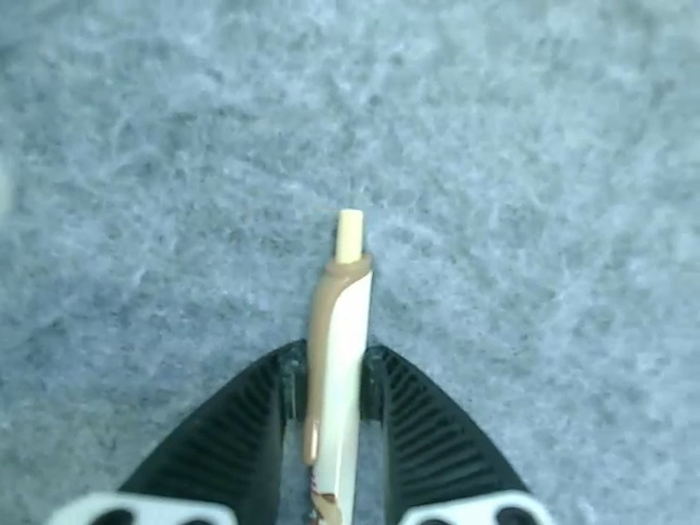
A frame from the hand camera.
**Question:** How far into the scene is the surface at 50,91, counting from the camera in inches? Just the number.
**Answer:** 4.2

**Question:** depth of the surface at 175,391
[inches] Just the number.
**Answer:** 4.8

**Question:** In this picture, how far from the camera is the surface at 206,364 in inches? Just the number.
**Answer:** 4.7

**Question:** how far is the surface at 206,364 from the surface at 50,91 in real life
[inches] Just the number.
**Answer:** 2.8

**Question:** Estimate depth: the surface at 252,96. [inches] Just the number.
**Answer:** 4.2

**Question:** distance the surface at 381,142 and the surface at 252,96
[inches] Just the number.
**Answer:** 1.2

